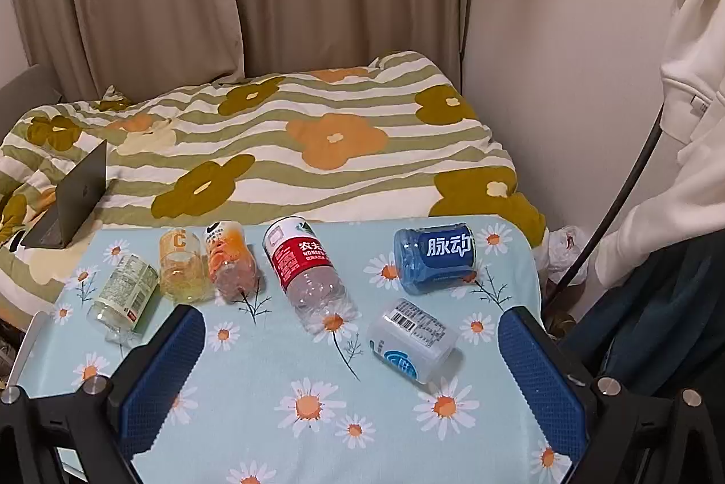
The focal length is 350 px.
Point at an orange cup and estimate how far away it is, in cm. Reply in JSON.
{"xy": [231, 258], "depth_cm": 38.3}
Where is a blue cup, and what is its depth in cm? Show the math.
Location: (435, 258)
Edges: (395, 263), (475, 255)
Apparent size = √((475 − 395)² + (263 − 255)²) = 80 px
True size ≈ 9.3 cm
Depth = focal length × true size ÷ apparent size = 350 × 9.3 ÷ 80 = 40.7 cm
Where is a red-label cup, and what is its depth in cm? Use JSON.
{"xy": [308, 271], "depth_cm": 36.4}
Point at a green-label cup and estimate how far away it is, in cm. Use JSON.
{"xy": [126, 291], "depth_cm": 35.7}
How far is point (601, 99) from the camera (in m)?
0.62
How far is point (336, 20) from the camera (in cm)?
139.9
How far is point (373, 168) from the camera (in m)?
0.88
